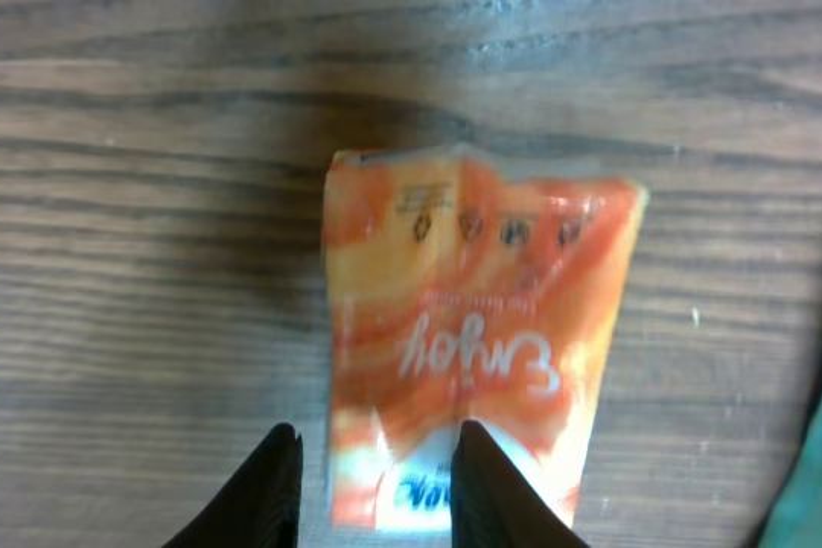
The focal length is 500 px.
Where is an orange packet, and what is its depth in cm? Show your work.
Location: (478, 253)
Endpoints: (334, 339), (611, 339)
Apparent size = 611 − 334 = 277 px
Actual size ≈ 4.8 cm
Depth = focal length × actual size ÷ apparent size = 500 × 4.8 ÷ 277 = 8.7 cm
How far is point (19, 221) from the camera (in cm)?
10.8
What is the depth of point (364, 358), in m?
0.09
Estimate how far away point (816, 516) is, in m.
0.12
